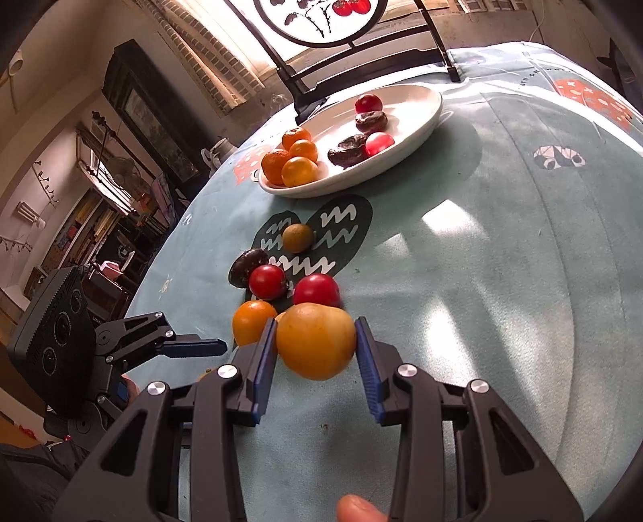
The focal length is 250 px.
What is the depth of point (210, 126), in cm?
140.6
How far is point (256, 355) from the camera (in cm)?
8.9
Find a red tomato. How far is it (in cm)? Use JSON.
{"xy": [320, 288], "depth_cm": 15.5}
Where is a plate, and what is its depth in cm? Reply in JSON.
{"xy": [412, 107], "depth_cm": 26.7}
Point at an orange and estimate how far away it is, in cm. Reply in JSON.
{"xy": [251, 316], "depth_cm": 16.7}
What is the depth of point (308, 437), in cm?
11.7
